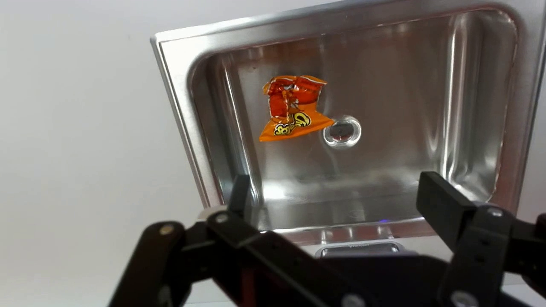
Operator: Length of the straight line joining the bare steel basin at pixel (427, 64) and the packet at pixel (292, 91), in millimetres?
Robot: Close to 213 mm.
Operator: 30 mm wide hole, the drain at pixel (342, 133) pass or not
Robot: No.
Operator: Can you tell how far the bare steel basin at pixel (427, 64) is from the camera, in millimetres?
Robot: It's 487 mm away.
